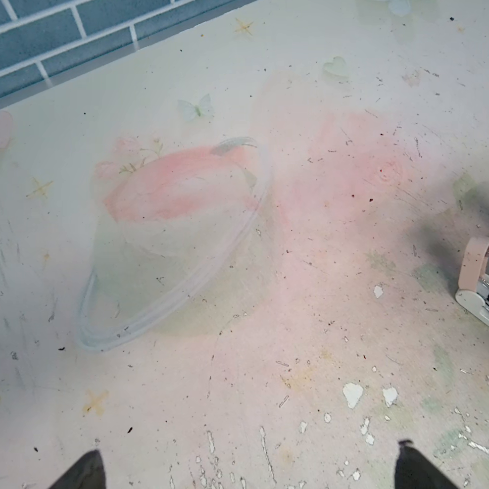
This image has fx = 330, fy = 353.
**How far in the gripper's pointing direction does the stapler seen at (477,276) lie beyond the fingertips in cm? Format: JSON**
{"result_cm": 21.2}

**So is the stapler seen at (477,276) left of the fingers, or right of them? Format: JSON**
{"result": "right"}

